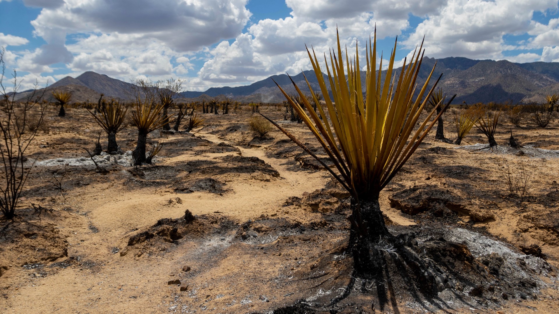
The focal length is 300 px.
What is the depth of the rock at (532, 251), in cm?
348.6
